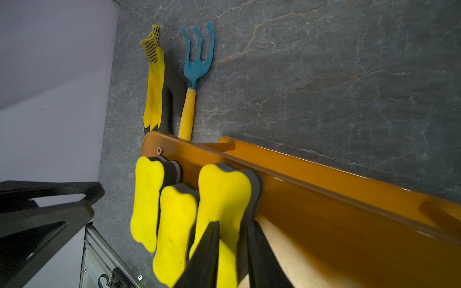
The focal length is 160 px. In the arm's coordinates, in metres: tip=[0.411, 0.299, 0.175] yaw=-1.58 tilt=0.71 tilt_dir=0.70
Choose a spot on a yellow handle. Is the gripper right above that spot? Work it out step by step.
Yellow handle: at (191, 99)
Spot straight below the gripper: (232, 232)
Gap right in the image: about -0.175 m
Gap up in the image: about 0.136 m
Image right, in the arm's axes = (cos(yaw), sin(yaw)) = (cos(-1.58), sin(-1.58)) = (-0.009, -1.000)
Image up, in the arm's axes = (-sin(yaw), cos(yaw)) = (1.000, -0.009)
Move = gap right * image right + gap up * image up = -0.175 * (-0.009, -1.000) + 0.136 * (1.000, -0.009) = (0.138, 0.174) m
Goal = tip + move = (0.411, 0.299) + (0.138, 0.174) = (0.549, 0.473) m
Distance to move = sqrt(0.138^2 + 0.174^2) = 0.222 m
Lined up (within 0.02 m)? 0.222 >= 0.02, so no
